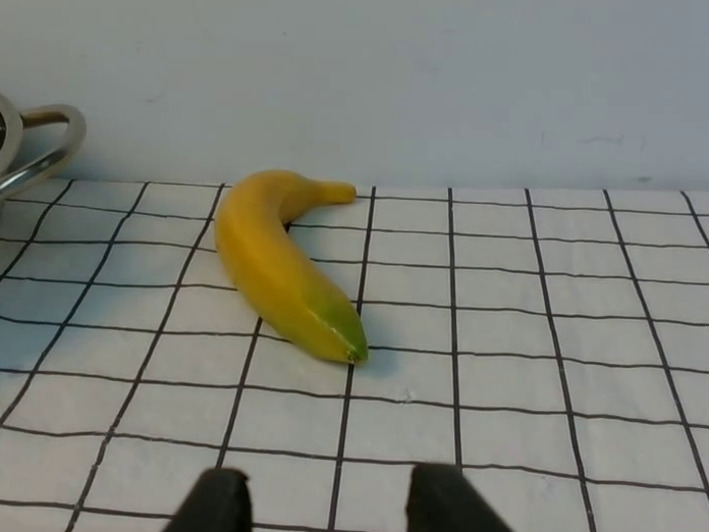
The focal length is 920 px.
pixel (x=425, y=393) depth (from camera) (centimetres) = 41.1
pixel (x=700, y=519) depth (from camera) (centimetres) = 34.9
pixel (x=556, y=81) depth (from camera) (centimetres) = 56.2
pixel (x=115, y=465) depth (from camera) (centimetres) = 36.7
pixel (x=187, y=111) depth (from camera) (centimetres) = 57.3
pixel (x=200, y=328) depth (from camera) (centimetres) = 45.4
